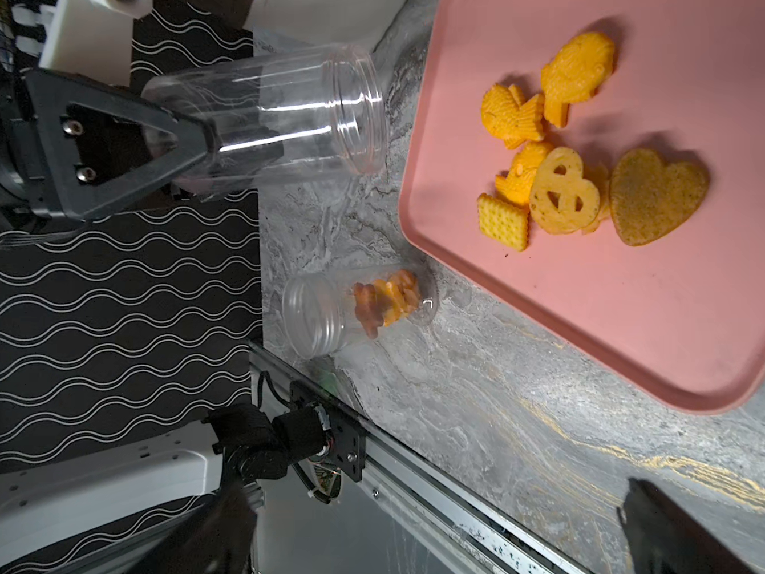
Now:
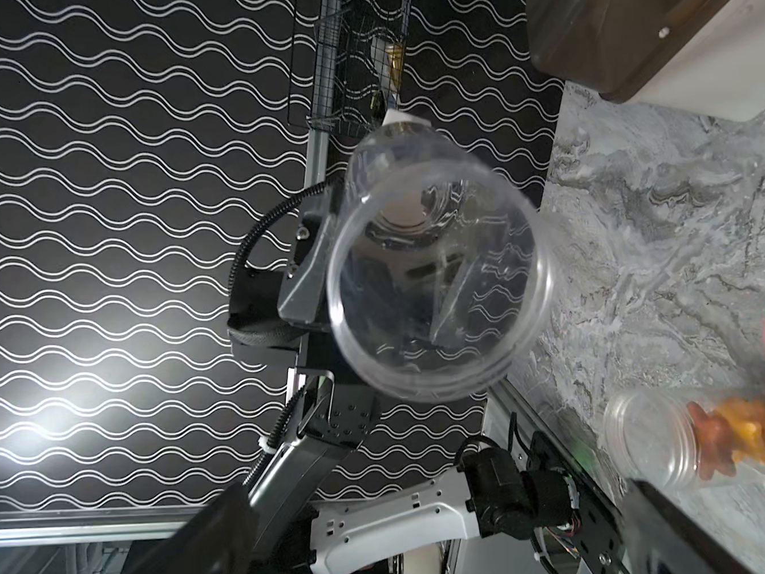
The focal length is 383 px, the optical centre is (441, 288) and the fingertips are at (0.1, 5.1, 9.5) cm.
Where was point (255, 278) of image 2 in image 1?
out of view
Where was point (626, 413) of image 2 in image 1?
[301, 302]
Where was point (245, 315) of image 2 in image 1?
out of view
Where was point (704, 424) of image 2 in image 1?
[359, 294]
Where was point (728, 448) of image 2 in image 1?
[382, 308]
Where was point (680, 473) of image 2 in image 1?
[329, 335]
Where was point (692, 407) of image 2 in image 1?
[356, 286]
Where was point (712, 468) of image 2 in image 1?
[374, 327]
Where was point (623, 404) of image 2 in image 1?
[297, 294]
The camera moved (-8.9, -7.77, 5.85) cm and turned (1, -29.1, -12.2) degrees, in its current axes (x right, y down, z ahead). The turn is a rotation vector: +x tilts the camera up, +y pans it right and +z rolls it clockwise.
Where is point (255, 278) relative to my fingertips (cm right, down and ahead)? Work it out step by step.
In image 1: out of view, so can't triangulate
Estimated depth ≈ 29.2 cm
Right of the camera ≈ -14.1 cm
Down from the camera ≈ -0.6 cm
From the fingertips = (right, down, depth) - fingertips = (-14.1, -0.6, 29.2) - (0.1, 5.1, 9.5) = (-14.2, -5.7, 19.7) cm
Between the fingers? no
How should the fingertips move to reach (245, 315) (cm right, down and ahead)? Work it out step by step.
In image 1: out of view, so can't triangulate
Estimated depth ≈ 28.5 cm
Right of the camera = (x - centre x) × depth / focal length = (245 - 441) × 28.5 / 383 = -14.6 cm
Down from the camera = (y - centre y) × depth / focal length = (315 - 288) × 28.5 / 383 = 2.0 cm
From the fingertips = (right, down, depth) - fingertips = (-14.6, 2.0, 28.5) - (0.1, 5.1, 9.5) = (-14.7, -3.1, 19.0) cm
Between the fingers? no
